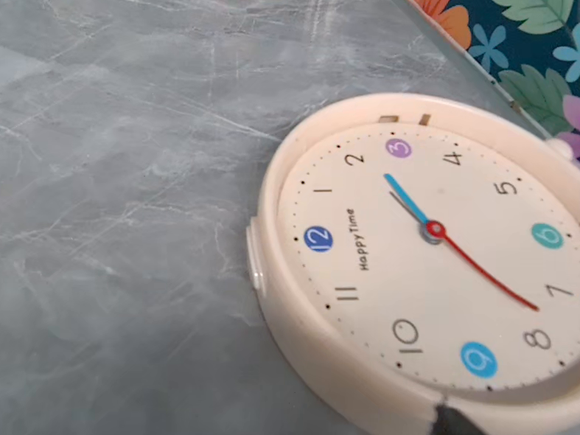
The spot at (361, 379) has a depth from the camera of six inches.
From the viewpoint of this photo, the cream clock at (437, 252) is seven inches away.
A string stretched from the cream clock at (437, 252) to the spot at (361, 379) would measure two inches.
